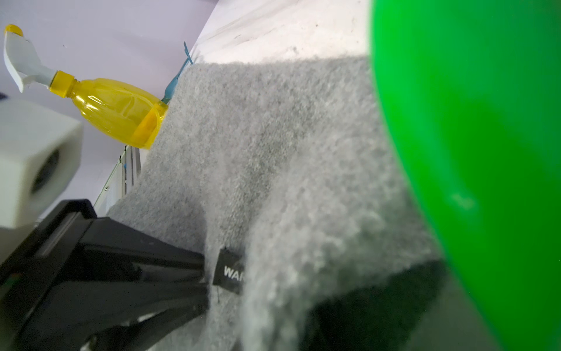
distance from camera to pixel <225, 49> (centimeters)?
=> 28.8 cm.
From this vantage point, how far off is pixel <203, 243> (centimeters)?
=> 13.2 cm.
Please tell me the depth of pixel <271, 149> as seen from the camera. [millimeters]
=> 111 mm.
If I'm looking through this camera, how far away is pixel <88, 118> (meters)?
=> 0.298 m.
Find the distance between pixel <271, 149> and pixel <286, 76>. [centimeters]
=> 4.3 cm.
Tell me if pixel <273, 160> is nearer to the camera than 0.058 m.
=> No.
